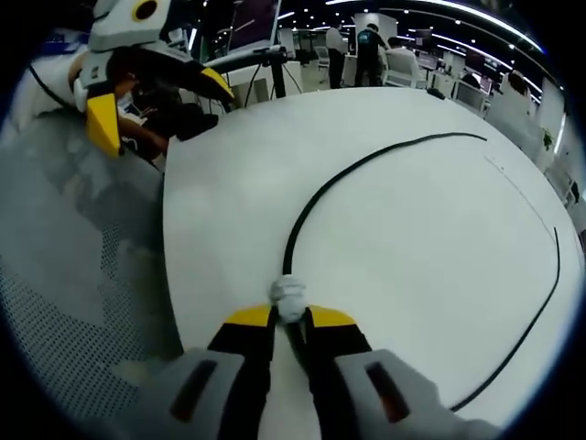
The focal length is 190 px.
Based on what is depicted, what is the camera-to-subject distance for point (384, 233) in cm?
15.9

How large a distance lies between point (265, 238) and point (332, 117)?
0.945 feet

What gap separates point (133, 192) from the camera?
0.19m

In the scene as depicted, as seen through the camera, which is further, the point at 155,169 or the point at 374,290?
the point at 155,169

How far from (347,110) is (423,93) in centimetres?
59.3

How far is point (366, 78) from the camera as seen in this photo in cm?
247.4

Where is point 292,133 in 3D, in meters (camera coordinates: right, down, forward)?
(-0.001, -0.144, 0.293)

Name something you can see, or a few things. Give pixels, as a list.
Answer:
- cable [337, 177]

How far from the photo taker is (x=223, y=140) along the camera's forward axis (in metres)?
0.31

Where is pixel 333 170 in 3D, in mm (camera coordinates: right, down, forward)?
(49, -62, 221)

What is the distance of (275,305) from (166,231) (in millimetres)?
151

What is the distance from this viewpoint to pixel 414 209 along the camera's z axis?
172 millimetres

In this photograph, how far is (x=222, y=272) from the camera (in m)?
0.15

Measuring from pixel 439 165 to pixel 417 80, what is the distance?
2.43 meters

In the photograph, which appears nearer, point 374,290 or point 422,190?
point 374,290

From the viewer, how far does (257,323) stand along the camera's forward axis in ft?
0.29

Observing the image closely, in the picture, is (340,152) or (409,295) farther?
(340,152)

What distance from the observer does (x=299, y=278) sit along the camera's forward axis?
14.1cm
